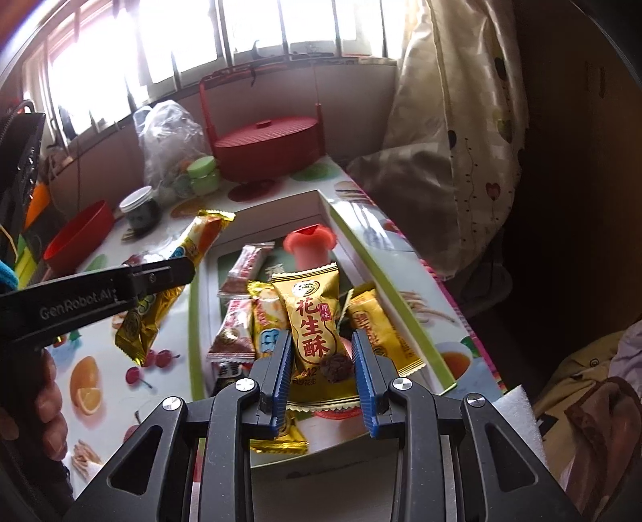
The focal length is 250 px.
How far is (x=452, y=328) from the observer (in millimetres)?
172

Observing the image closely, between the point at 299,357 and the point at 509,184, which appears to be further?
the point at 509,184

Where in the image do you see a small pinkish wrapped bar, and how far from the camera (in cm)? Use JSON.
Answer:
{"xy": [247, 267], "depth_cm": 21.7}

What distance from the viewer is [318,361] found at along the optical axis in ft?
0.35

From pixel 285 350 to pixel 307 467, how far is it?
86 millimetres

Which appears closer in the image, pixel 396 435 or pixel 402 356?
pixel 396 435

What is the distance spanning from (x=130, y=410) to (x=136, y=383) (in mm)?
28

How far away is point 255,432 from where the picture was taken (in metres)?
0.06

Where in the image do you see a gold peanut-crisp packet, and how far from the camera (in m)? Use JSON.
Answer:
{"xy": [315, 321], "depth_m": 0.116}

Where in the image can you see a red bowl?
[78,237]

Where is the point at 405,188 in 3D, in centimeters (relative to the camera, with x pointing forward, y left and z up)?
(52.9, -19.9, 19.7)

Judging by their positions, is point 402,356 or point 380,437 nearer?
point 380,437

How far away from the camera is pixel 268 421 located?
6.4 centimetres

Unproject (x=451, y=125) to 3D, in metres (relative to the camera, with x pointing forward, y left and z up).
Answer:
(0.407, -0.283, 0.317)

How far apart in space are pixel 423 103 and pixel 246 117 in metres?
0.45

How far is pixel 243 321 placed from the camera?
0.562ft

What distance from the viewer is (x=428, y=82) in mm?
446

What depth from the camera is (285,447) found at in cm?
11.6

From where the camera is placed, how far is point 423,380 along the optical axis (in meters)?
0.14

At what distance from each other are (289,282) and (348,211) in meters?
0.19

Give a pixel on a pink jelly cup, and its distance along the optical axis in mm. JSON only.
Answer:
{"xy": [309, 247], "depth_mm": 206}
